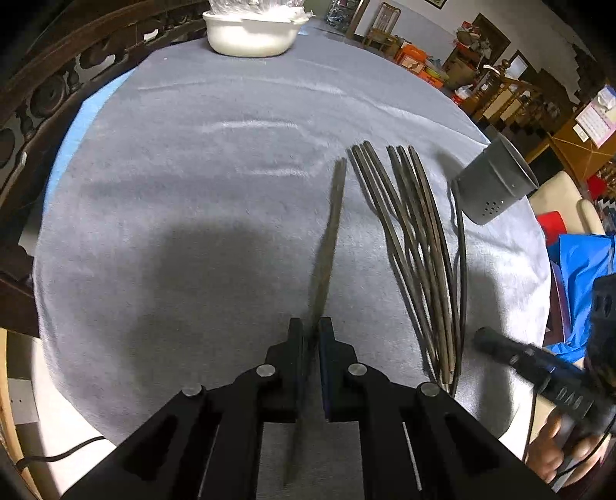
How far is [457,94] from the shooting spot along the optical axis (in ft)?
6.551

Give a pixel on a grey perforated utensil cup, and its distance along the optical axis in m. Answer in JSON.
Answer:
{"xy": [496, 180], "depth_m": 0.179}

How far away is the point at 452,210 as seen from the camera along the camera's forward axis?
23.5 cm

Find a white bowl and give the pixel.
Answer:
(250, 34)

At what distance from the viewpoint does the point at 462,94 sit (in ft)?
6.412

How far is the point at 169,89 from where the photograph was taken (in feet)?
0.640

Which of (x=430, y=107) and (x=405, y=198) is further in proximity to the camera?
(x=430, y=107)

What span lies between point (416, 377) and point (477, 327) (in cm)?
9.7

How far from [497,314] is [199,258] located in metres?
0.298

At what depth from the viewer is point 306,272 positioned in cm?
15.5

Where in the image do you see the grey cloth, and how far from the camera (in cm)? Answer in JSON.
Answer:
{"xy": [192, 192], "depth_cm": 15.4}

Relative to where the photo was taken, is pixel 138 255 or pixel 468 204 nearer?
pixel 138 255

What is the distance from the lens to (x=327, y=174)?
0.642 feet

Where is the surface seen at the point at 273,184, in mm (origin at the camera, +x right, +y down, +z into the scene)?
(-26, -62, 176)

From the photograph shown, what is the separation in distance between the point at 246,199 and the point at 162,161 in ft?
0.281

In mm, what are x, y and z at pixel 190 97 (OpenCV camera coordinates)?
(-133, -191, 196)

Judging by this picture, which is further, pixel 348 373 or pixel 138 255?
pixel 138 255

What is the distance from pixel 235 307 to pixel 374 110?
317 millimetres

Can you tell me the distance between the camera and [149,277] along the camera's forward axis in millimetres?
123

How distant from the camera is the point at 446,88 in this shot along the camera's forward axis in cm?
270.4
